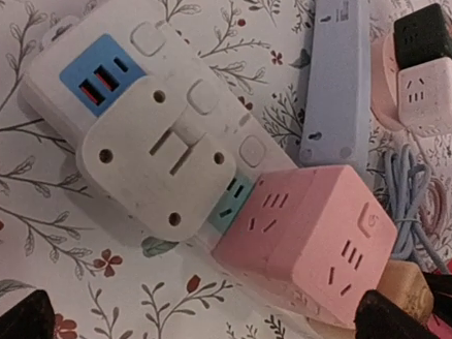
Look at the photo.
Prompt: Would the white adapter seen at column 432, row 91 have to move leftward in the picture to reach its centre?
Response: yes

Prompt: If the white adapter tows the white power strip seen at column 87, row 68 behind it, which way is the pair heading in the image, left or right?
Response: right

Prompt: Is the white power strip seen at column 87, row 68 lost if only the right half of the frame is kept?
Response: yes

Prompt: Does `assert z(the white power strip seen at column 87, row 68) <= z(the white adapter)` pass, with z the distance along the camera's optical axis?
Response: yes

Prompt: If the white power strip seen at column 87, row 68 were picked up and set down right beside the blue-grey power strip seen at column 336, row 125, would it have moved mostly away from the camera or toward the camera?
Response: away from the camera

